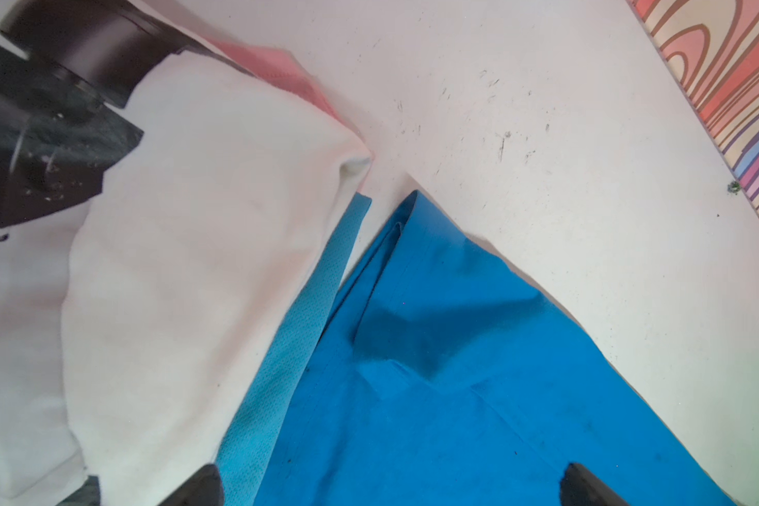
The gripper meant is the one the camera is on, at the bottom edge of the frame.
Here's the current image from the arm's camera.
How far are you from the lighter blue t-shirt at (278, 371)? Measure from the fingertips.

The lighter blue t-shirt at (278, 371) is 9.0 centimetres away.

